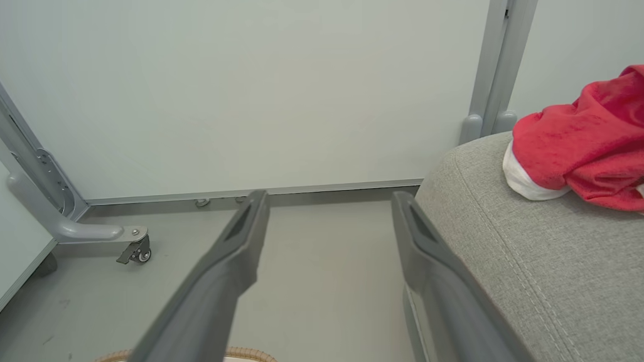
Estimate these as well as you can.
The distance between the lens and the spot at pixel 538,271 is 23.2 cm.
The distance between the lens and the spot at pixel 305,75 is 58.6 cm.
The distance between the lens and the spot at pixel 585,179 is 24.0 cm.
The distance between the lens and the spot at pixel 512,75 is 58.1 cm.
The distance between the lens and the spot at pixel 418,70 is 57.8 cm.
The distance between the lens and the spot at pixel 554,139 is 25.6 cm.
